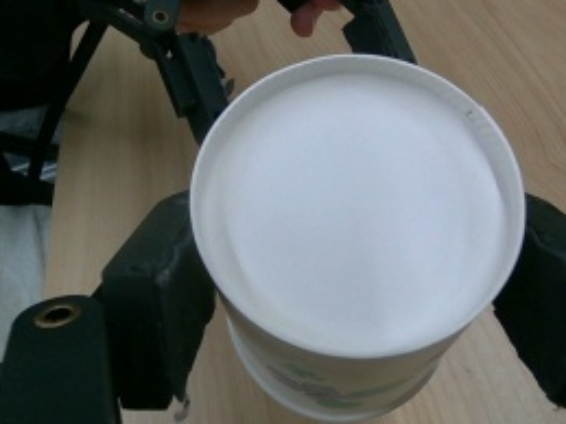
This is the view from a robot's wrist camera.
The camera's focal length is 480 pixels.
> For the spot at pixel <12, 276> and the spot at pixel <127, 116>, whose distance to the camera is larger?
The spot at pixel <127, 116>
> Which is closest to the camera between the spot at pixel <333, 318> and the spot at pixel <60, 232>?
The spot at pixel <333, 318>
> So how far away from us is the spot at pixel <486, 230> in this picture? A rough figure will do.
8 cm
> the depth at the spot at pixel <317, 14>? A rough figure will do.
21 cm
